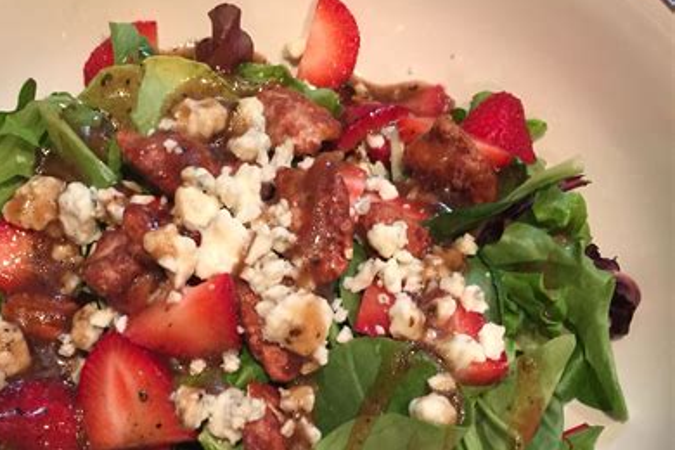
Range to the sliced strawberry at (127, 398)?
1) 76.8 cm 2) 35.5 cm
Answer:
2) 35.5 cm
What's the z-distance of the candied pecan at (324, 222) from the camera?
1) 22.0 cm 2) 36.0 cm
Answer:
2) 36.0 cm
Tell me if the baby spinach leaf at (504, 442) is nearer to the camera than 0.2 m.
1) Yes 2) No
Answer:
2) No
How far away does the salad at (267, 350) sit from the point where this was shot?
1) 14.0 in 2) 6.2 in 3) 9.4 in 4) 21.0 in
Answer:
1) 14.0 in
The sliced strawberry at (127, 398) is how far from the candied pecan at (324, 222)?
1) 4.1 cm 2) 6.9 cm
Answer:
2) 6.9 cm
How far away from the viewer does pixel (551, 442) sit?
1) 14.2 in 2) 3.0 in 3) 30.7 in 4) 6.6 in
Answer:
1) 14.2 in
